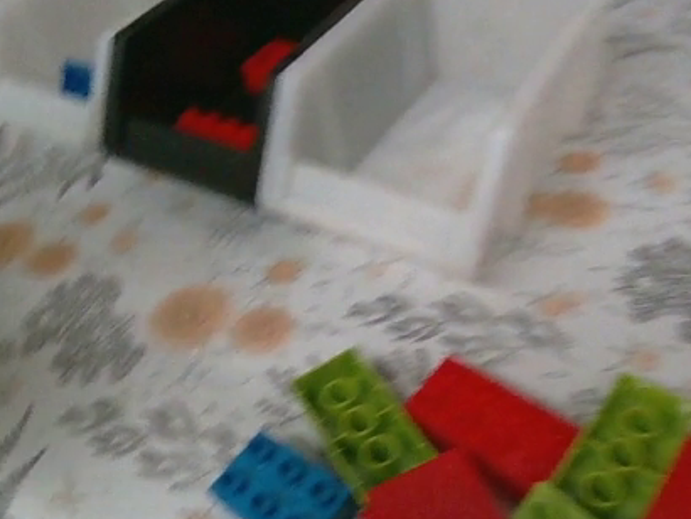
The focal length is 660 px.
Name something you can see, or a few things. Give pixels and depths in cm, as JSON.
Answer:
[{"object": "white bin", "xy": [21, 71], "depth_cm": 46.5}, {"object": "black bin", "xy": [184, 172], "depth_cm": 37.3}, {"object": "legos", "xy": [506, 479], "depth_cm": 23.4}]

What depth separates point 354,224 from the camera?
0.316 metres

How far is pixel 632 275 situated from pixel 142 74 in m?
0.294

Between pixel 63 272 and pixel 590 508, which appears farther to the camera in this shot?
pixel 63 272

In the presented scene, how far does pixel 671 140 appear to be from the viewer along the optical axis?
368 millimetres

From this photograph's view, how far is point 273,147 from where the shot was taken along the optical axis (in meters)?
0.334

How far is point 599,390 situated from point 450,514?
0.314 feet

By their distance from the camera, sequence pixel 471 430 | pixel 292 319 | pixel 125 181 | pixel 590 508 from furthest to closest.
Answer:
pixel 125 181
pixel 292 319
pixel 471 430
pixel 590 508

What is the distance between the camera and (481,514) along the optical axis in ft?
0.692

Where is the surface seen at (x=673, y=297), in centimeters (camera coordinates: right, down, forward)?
(15.1, 1.7, 29.3)

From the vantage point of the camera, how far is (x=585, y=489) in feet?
0.719

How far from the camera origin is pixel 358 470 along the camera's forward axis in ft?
0.812

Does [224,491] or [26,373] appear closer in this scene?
[224,491]

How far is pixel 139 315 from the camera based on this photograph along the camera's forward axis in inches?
13.60

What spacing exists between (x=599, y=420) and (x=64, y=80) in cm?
41.3

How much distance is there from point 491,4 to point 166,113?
205 mm

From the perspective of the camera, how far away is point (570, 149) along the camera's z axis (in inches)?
14.84

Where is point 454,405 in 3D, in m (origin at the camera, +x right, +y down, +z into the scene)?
(0.043, 0.057, 0.254)
